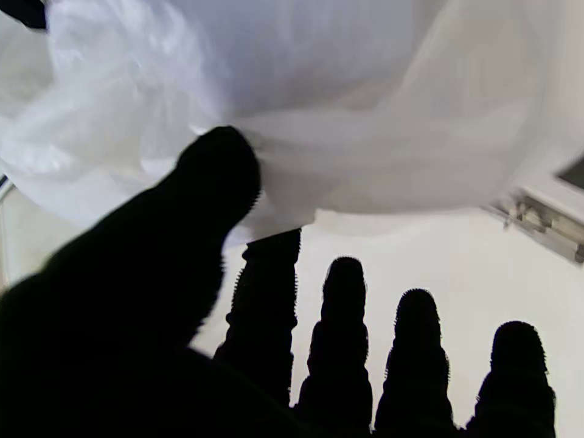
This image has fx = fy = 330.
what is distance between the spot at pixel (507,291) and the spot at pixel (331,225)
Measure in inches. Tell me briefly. Around 8.5 in, point to point.
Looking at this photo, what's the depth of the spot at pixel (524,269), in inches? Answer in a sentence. I'd estimate 14.0 in.
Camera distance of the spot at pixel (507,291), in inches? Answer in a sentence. The depth is 13.8 in.
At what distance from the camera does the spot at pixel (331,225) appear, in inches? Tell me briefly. 17.7 in.
